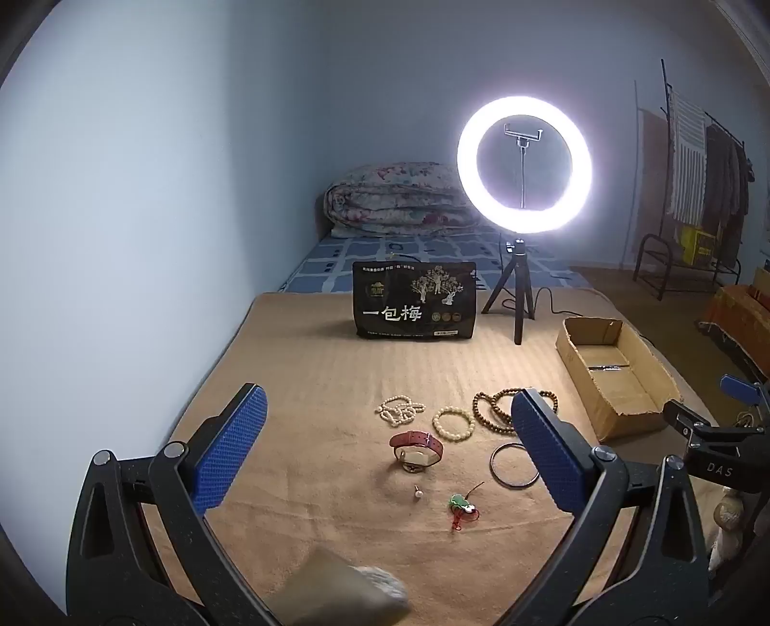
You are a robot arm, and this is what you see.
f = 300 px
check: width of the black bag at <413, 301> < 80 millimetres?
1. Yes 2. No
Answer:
2
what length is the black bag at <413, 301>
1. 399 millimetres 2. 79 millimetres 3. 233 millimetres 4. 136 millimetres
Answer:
3
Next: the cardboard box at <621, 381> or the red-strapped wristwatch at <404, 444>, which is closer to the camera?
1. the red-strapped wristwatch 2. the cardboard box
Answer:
1
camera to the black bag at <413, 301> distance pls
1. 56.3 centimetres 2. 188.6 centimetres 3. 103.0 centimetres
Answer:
1
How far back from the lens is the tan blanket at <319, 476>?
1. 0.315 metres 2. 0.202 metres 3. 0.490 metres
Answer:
1
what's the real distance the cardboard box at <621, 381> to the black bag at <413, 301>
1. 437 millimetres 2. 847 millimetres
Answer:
1
